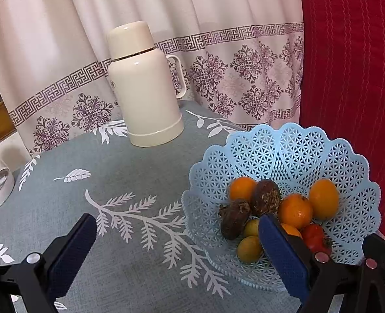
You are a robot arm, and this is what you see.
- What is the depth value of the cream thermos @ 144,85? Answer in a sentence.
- The distance from the camera to the cream thermos @ 144,85 is 34.3 cm.
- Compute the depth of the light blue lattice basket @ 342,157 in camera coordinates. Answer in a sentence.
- Along the camera's viewing axis, the light blue lattice basket @ 342,157 is 20.1 cm out.
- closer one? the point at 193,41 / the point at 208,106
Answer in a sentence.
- Checking the point at 193,41 against the point at 208,106, the one with less depth is the point at 193,41.
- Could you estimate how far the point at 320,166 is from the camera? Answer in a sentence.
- The estimated depth of the point at 320,166 from the camera is 22.8 cm.
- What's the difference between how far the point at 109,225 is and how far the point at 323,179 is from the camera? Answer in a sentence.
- From the viewpoint, the point at 109,225 is farther than the point at 323,179 by approximately 5.6 cm.
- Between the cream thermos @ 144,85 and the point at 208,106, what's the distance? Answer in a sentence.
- The vector from the cream thermos @ 144,85 to the point at 208,106 has a length of 33.7 cm.
